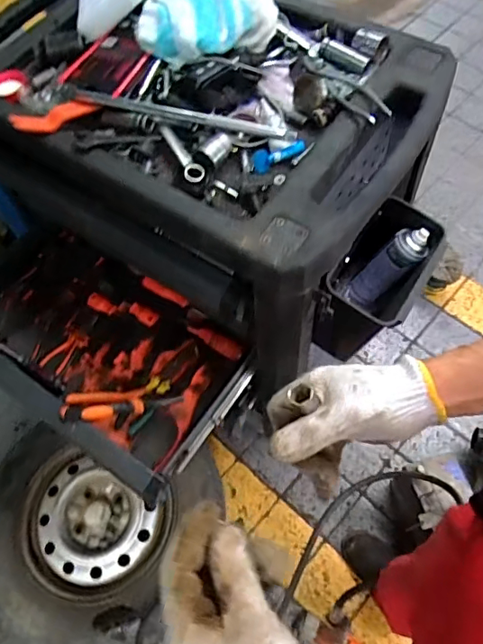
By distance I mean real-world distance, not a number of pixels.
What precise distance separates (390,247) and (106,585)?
3.207ft

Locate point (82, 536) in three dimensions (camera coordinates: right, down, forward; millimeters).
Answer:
(-381, 512, 1266)

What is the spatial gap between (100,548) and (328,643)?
1.836 ft

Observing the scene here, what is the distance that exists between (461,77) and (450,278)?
3.366 feet

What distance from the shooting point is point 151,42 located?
73.5 centimetres

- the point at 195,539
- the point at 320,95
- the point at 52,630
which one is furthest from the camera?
the point at 52,630

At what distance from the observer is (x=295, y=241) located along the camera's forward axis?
62.4 centimetres

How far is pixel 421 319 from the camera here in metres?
1.609

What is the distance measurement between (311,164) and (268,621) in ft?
1.639

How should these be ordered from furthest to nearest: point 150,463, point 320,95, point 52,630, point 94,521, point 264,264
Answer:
point 94,521
point 52,630
point 150,463
point 320,95
point 264,264

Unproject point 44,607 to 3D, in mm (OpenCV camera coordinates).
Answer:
(-438, 634, 1183)

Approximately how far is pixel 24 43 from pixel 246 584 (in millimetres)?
848

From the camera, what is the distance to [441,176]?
6.005ft

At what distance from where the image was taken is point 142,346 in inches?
37.62

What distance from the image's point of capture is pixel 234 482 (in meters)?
1.434

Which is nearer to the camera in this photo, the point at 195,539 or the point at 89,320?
the point at 195,539

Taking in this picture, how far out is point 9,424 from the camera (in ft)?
5.111

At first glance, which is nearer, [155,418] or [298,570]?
[155,418]

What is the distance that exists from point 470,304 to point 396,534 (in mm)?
724

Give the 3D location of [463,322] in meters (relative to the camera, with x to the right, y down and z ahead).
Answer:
(0.696, 0.001, 1.621)

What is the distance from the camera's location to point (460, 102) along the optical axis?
2.036m

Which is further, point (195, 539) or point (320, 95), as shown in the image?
point (320, 95)

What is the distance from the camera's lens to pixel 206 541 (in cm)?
36.2
